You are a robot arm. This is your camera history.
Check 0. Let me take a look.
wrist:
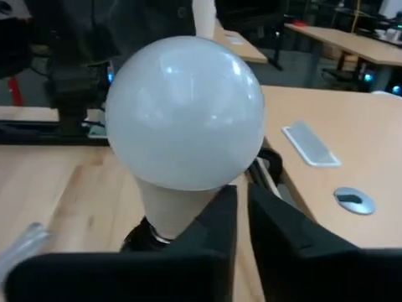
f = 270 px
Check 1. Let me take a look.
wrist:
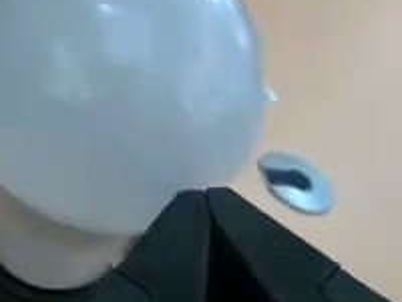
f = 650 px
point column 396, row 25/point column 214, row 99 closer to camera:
point column 214, row 99
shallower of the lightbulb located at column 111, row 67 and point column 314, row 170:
lightbulb located at column 111, row 67
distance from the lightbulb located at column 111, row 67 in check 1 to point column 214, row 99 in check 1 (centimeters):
1.8
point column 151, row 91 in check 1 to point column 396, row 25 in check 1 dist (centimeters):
98.9
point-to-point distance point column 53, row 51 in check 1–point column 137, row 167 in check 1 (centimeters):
2.4
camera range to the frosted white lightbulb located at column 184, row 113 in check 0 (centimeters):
8.7
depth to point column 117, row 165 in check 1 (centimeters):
10.9
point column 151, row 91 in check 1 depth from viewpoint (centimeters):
10.5
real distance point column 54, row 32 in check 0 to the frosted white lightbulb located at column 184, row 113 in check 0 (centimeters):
8.9
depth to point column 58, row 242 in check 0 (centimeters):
38.0
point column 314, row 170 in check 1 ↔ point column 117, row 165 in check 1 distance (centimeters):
53.1
